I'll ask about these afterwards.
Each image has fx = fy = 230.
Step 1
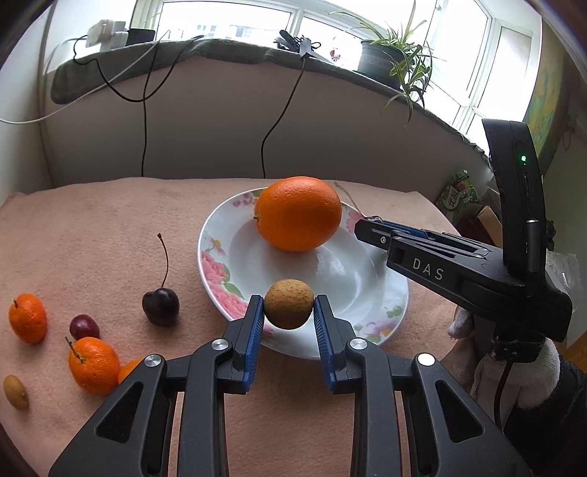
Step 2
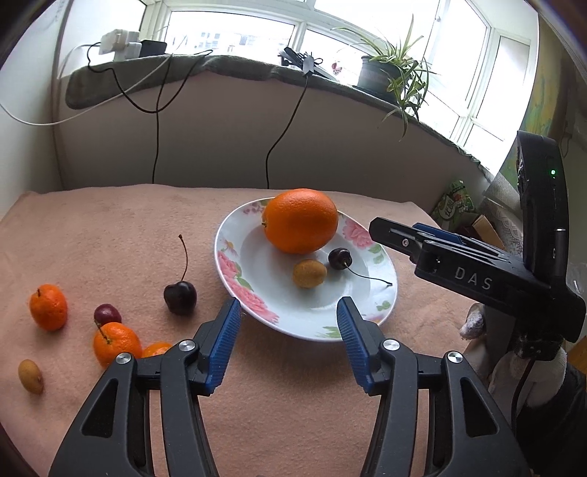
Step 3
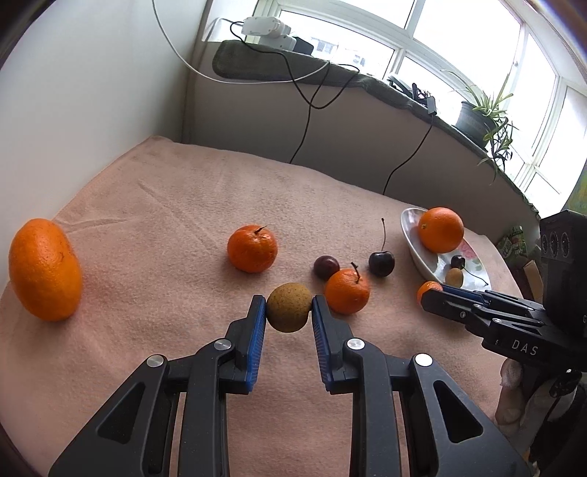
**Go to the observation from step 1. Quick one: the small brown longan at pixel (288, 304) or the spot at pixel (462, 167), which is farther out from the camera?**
The spot at pixel (462, 167).

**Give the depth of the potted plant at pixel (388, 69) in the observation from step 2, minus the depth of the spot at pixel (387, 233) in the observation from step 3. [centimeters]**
8.6 centimeters.

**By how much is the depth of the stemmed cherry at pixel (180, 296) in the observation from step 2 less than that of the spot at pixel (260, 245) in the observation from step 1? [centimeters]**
5.1 centimeters.

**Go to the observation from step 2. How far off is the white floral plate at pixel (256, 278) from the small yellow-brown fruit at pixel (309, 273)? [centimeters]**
4.7 centimeters.

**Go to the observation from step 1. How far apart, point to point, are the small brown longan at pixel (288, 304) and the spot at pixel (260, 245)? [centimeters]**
10.1 centimeters.

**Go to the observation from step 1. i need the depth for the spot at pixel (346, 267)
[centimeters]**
21.2 centimeters.

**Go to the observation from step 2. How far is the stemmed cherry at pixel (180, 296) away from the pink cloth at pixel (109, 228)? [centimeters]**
14.2 centimeters.

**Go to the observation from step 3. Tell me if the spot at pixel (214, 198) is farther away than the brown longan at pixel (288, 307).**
Yes.

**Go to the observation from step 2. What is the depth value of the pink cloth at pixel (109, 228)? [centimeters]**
19.6 centimeters.

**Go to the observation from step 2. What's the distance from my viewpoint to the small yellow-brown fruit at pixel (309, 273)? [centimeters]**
19.6 centimeters.

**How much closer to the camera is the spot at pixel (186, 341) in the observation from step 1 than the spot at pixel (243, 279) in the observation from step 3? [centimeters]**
4.5 centimeters.

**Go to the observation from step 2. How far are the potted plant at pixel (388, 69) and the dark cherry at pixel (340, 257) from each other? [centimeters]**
48.0 centimeters.

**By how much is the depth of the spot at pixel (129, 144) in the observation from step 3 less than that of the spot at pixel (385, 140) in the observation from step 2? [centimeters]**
23.4 centimeters.

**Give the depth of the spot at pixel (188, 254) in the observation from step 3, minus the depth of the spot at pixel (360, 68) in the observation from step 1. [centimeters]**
-24.9 centimeters.

